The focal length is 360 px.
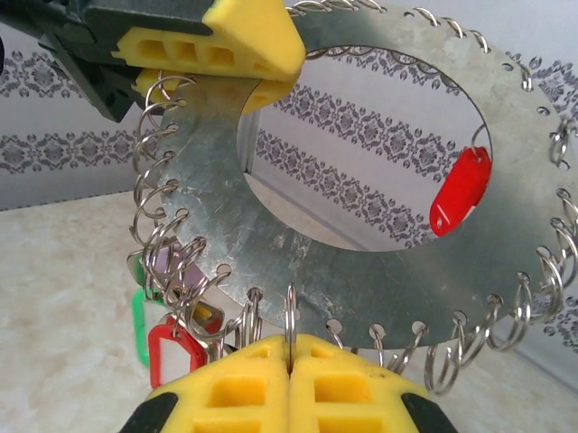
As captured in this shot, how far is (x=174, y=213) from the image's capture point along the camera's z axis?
110 mm

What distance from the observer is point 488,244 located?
10.4 centimetres

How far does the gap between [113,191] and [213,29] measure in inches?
28.90

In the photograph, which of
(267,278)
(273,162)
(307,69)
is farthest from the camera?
(273,162)

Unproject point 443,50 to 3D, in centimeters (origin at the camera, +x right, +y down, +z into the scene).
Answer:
(5.9, -6.5, 13.4)

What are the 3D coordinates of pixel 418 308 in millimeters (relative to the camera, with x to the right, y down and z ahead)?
(35, 24, 97)

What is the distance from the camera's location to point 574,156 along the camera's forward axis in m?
0.114

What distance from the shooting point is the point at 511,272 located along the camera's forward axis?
0.100 m

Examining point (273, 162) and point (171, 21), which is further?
point (273, 162)

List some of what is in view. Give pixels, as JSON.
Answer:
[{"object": "keyring", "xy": [361, 284]}]

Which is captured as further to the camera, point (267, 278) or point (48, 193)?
point (48, 193)

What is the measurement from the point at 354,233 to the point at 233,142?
0.617m

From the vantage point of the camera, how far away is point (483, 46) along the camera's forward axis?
0.440ft

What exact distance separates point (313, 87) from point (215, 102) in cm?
65.5

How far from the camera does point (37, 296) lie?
441 millimetres

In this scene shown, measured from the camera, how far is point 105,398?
348 millimetres

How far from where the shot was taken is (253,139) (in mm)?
904

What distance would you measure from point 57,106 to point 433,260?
0.711 metres
